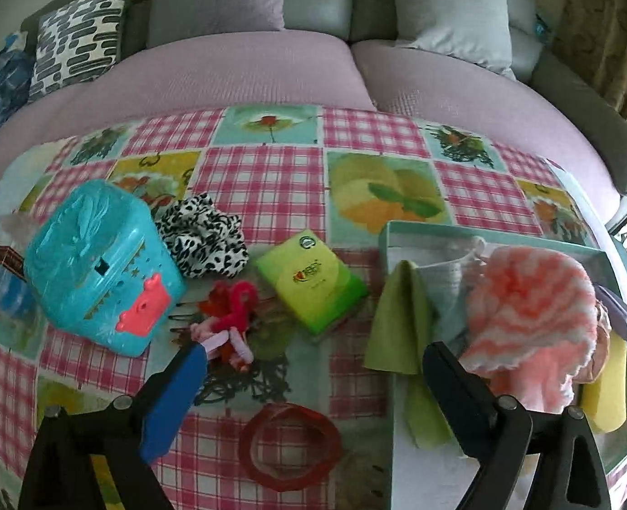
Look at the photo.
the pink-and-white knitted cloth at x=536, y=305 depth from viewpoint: 109 mm
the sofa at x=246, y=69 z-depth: 401 mm
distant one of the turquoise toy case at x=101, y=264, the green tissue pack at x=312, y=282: the green tissue pack
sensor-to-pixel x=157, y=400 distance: 66 mm
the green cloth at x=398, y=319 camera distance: 145 mm
